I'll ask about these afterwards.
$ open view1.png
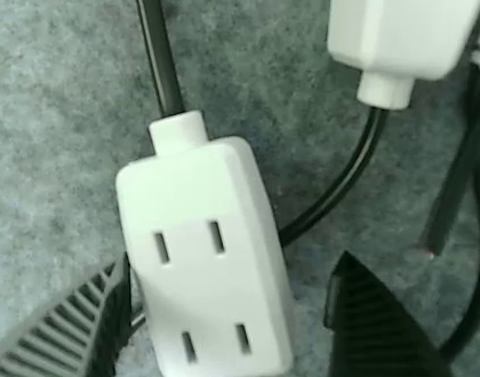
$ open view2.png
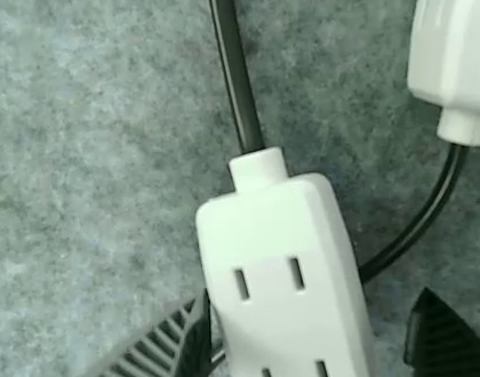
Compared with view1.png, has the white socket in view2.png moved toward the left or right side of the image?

Right.

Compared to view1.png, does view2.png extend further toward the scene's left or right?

Left.

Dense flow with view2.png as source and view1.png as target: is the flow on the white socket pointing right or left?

Left.

